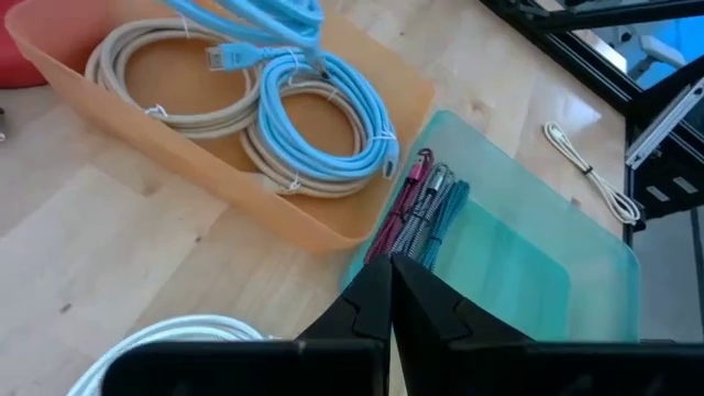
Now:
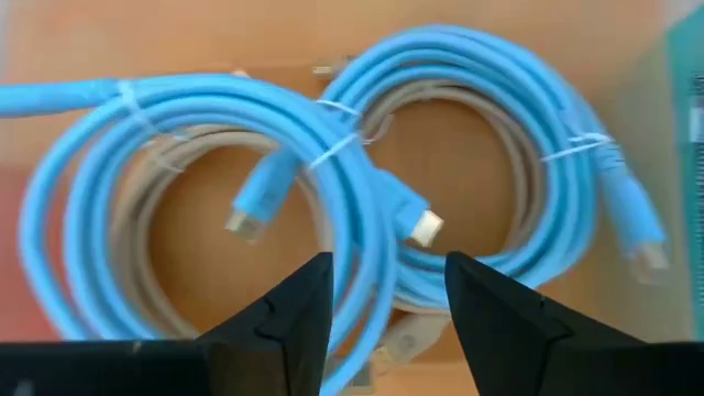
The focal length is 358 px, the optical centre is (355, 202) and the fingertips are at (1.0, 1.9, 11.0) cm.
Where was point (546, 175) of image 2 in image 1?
[367, 144]
